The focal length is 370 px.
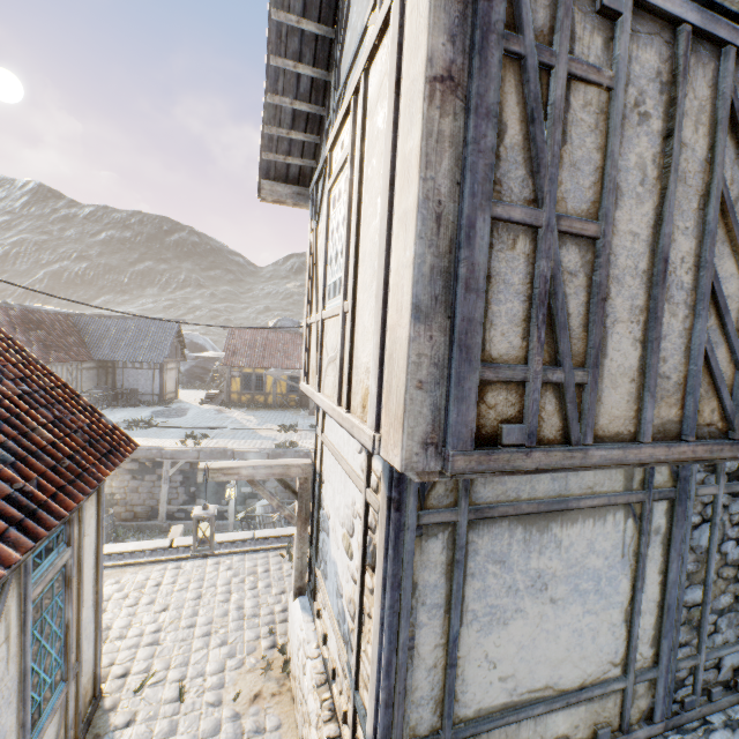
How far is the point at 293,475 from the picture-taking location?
17.1 feet

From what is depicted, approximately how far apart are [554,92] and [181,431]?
66.9 feet

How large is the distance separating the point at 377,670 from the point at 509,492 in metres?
1.64

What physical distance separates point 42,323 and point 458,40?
29.1m

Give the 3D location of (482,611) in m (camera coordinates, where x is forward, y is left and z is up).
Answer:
(2.97, -0.90, -1.94)

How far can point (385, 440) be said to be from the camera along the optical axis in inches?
90.4

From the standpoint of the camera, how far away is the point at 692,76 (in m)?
2.47

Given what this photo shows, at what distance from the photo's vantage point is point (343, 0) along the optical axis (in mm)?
4348

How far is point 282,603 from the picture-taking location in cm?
670

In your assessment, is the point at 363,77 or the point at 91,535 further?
the point at 91,535

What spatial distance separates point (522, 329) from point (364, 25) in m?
3.32

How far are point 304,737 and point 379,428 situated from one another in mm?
4077

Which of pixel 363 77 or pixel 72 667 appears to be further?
pixel 72 667

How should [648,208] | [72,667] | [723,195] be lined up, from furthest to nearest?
[72,667], [723,195], [648,208]

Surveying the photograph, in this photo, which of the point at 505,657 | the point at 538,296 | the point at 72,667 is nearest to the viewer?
the point at 538,296

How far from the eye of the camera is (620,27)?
2219 millimetres

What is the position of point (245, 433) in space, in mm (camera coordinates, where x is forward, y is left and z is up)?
(19016, 6388, -3298)

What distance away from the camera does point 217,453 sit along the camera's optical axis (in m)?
15.7

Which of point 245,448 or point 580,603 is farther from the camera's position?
point 245,448

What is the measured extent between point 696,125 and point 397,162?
2111 millimetres

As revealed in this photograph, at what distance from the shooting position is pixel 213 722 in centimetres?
454

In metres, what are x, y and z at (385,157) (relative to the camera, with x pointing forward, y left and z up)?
(2.38, -0.10, 1.36)

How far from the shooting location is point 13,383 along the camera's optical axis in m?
4.37
